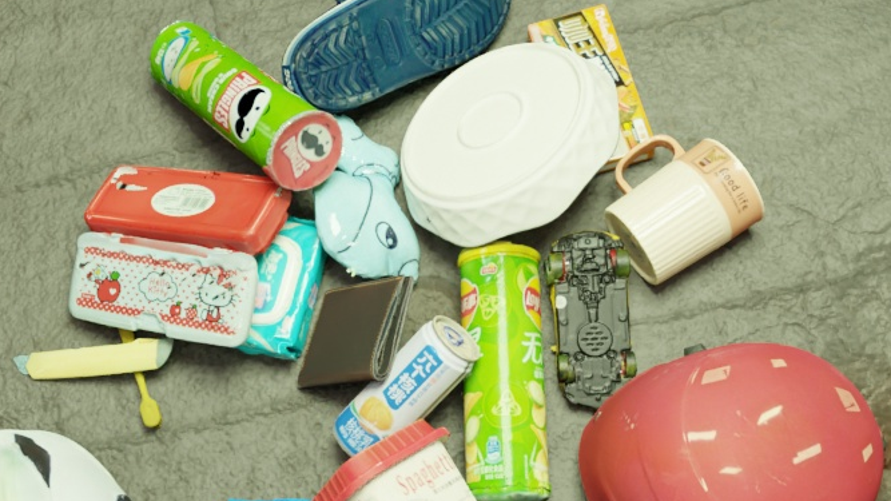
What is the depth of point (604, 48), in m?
1.099
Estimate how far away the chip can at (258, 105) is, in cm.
108.6
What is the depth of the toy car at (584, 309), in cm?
104.2
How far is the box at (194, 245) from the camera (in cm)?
107.7
